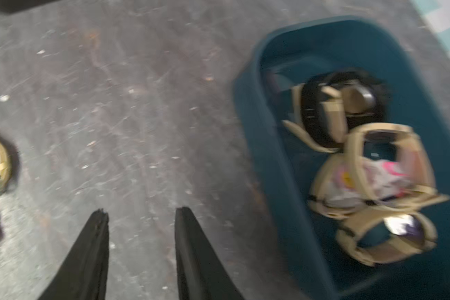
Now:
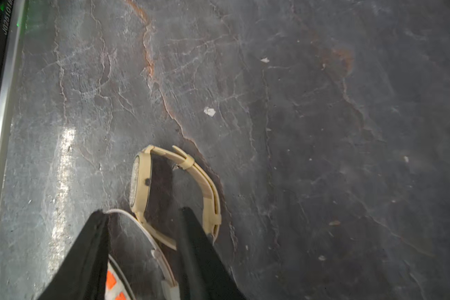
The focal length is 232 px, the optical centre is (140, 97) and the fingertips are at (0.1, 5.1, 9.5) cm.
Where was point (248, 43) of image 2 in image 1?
[28, 42]
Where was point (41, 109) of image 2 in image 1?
out of view
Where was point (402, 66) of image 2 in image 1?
[128, 34]
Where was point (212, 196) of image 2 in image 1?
out of view
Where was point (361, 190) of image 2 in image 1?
[106, 118]
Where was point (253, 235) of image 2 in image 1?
[41, 169]
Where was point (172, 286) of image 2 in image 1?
out of view
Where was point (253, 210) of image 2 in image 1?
[40, 153]
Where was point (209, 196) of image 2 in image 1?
out of view
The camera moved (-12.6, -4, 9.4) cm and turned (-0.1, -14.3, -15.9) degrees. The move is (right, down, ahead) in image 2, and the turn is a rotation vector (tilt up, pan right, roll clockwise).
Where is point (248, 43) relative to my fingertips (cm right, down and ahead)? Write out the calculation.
Match in image 1: (28, 42)
Lens distortion: small
Without the rotation = (28, 42) rotated by (0.1, 14.3, 15.9) degrees = (110, 27)
Shift in x = 110 - 248 = -138 px
Pixels from centre = 110 - 140 = -30 px
Depth = (focal length * move right - pixels from centre * move ahead) / shift = (232 * (-12.6) - (-30) * 9.4) / (-138) = (-2923.2 - (-282)) / (-138) = -2641.2 / (-138) = 19.1 cm
Right of the camera ≈ 8.9 cm
Down from the camera ≈ -4.1 cm
Offset = (right, down, depth) - fingertips = (8.9, -4.1, 19.1) - (0.1, 5.1, 9.5) = (8.8, -9.2, 9.6) cm
Between the fingers? no
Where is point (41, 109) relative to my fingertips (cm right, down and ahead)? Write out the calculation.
Match in image 1: out of view, so can't triangulate
Depth by eye ≈ 18.4 cm
Right of the camera = (x - centre x) * depth / focal length = (41 - 140) * 18.4 / 232 = -7.9 cm
Down from the camera = (y - centre y) * depth / focal length = (109 - 97) * 18.4 / 232 = 1.0 cm
Offset = (right, down, depth) - fingertips = (-7.9, 1.0, 18.4) - (0.1, 5.1, 9.5) = (-8.0, -4.1, 8.9) cm
Between the fingers? no
